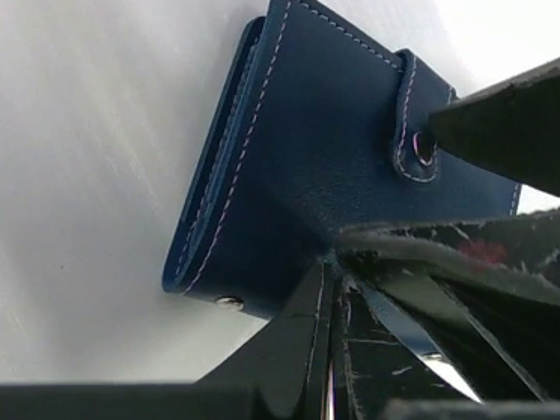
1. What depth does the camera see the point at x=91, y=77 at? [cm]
13 cm
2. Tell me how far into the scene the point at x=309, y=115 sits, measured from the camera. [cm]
15 cm
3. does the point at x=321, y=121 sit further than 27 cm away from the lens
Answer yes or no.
no
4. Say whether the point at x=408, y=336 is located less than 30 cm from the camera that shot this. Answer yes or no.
yes
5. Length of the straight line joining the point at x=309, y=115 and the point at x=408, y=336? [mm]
67 mm
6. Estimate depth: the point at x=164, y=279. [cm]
14 cm
